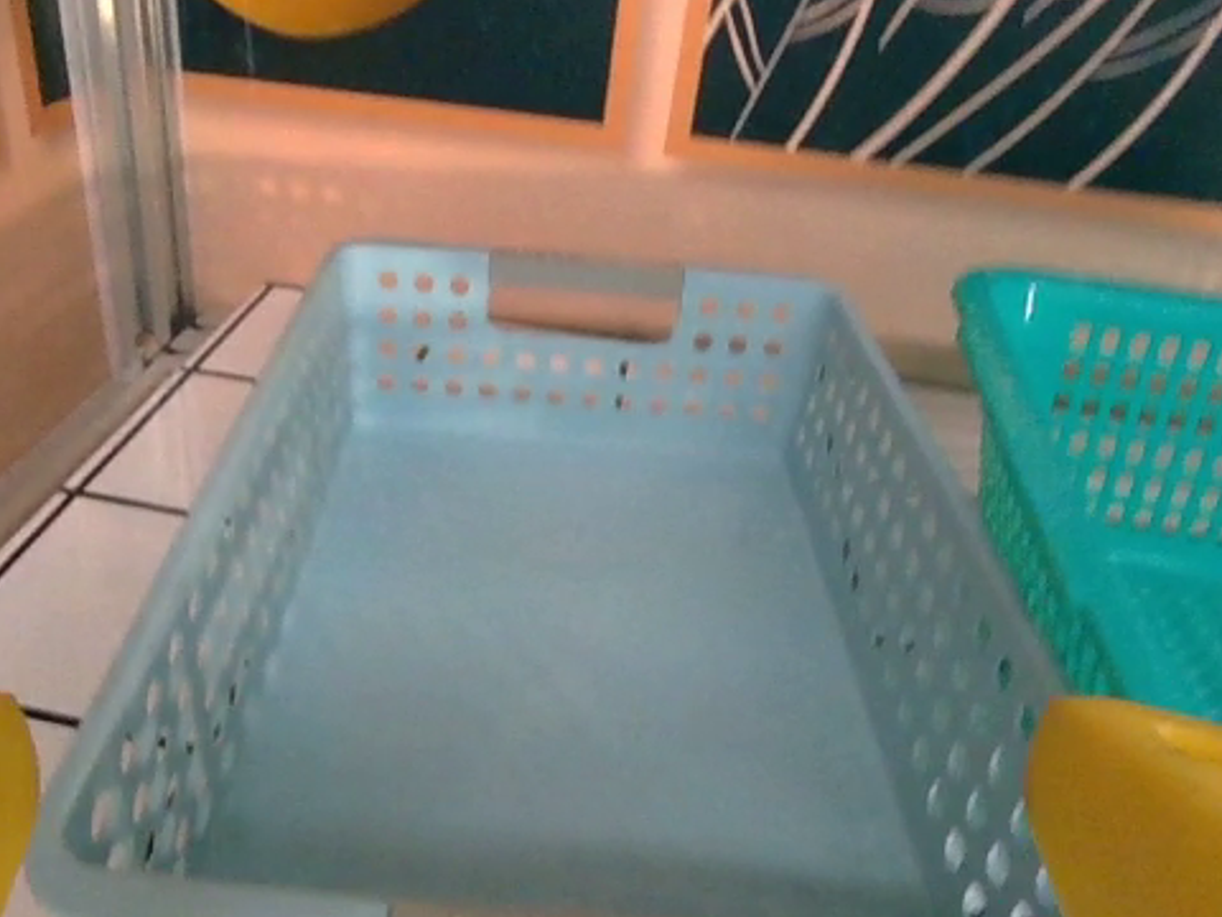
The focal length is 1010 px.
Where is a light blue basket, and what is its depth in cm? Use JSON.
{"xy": [533, 622], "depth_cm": 34.0}
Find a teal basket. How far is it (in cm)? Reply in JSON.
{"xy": [1157, 424], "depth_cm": 38.0}
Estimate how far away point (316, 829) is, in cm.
26.6
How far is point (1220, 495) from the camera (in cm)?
38.4
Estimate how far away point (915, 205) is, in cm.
47.4
